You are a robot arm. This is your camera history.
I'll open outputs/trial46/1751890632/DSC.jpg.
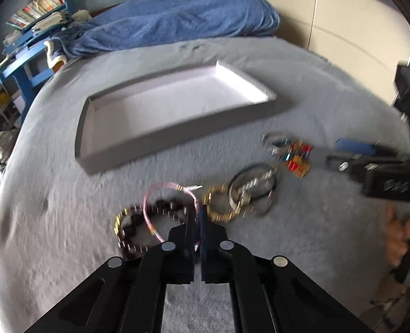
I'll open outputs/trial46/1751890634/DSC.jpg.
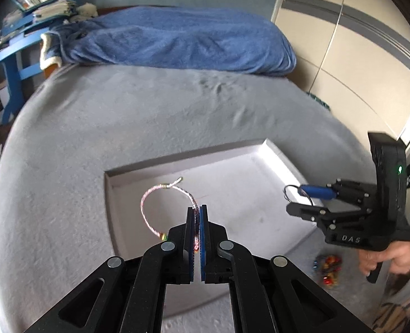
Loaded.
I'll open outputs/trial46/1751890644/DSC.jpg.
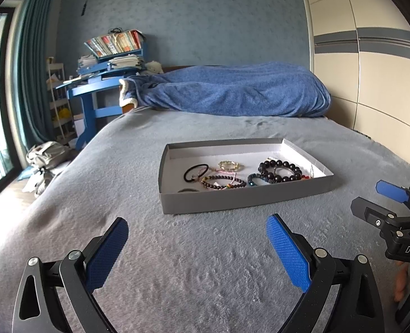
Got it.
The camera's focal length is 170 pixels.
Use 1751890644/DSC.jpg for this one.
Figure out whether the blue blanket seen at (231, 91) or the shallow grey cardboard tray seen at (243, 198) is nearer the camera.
shallow grey cardboard tray
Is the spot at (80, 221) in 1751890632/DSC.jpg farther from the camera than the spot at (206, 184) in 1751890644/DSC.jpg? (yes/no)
no
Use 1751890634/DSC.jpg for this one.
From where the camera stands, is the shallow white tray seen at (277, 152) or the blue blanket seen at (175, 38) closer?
shallow white tray
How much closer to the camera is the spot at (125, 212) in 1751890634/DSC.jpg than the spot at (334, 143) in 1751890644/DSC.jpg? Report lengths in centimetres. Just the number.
32.0
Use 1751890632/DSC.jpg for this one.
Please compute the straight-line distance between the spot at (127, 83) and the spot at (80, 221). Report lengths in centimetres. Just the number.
26.7
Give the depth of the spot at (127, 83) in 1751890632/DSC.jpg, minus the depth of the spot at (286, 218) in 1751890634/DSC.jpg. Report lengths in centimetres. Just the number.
4.2
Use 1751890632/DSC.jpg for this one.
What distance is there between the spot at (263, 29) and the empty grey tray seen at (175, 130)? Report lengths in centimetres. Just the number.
102.9
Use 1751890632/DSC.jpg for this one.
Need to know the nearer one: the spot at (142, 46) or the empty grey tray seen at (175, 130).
empty grey tray seen at (175, 130)
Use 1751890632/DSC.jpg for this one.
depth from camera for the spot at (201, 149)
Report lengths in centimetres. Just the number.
21.8
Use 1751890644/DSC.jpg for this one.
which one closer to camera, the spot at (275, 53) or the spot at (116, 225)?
spot at (116, 225)
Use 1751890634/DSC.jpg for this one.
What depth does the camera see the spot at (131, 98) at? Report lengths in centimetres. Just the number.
40.6
